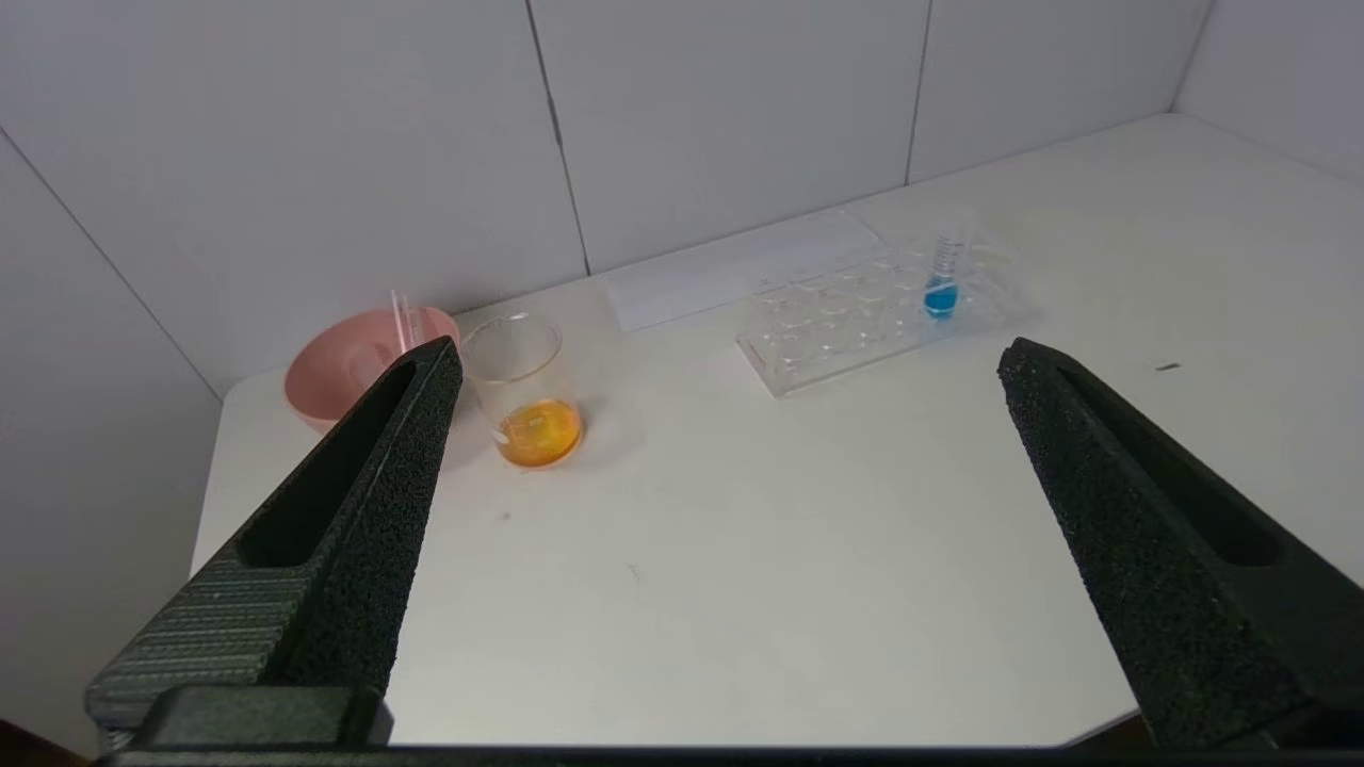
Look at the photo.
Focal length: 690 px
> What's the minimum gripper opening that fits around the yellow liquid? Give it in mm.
Approximately 70 mm
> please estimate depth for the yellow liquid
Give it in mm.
Approximately 556 mm
